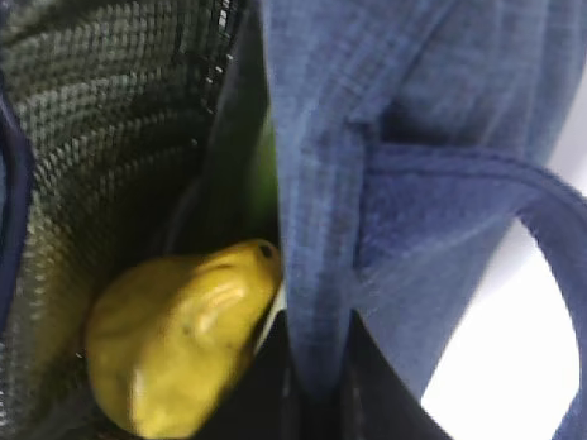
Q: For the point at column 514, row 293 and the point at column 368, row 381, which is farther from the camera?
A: The point at column 514, row 293
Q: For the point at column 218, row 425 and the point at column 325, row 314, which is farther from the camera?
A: The point at column 325, row 314
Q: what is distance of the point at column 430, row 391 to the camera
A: 31.8 cm
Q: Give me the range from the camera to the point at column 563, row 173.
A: 28.8 cm
